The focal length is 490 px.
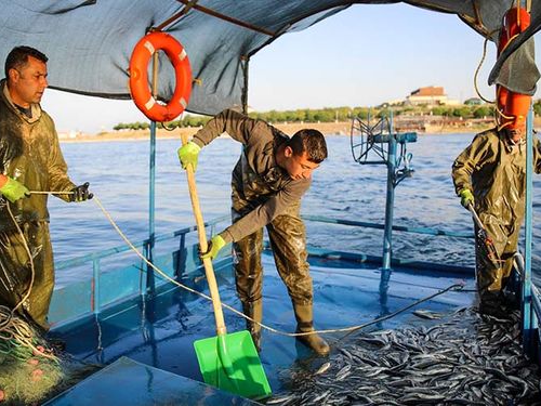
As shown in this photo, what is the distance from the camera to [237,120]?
495 centimetres

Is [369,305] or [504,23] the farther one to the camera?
[369,305]

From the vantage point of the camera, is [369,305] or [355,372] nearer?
[355,372]

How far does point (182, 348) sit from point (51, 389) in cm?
204

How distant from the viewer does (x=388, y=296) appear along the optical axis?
6.90 metres

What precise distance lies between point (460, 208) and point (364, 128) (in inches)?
768

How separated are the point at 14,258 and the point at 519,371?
4.61 metres

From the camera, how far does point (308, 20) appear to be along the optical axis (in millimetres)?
7045

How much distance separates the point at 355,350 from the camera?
16.7 feet

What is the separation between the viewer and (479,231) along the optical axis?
5680mm

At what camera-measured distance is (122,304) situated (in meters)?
6.40

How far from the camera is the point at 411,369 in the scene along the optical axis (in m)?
4.63

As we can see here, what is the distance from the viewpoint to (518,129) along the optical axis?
5.39 m

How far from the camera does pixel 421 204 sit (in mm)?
28449

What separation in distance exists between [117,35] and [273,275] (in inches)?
164

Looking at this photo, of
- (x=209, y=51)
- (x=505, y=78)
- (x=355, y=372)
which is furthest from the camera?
(x=209, y=51)

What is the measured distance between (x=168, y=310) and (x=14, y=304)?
2.36 m

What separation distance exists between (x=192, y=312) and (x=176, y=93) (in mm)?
2883

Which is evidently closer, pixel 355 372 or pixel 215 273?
pixel 355 372

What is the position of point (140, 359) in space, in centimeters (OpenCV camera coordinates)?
(-132, 158, 487)

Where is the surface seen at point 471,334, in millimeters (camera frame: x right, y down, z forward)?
(2236, 1460, 5480)

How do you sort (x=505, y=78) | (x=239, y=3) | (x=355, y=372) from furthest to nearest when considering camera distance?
1. (x=239, y=3)
2. (x=355, y=372)
3. (x=505, y=78)

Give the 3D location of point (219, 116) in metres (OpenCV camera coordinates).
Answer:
(-0.52, -0.88, 4.94)
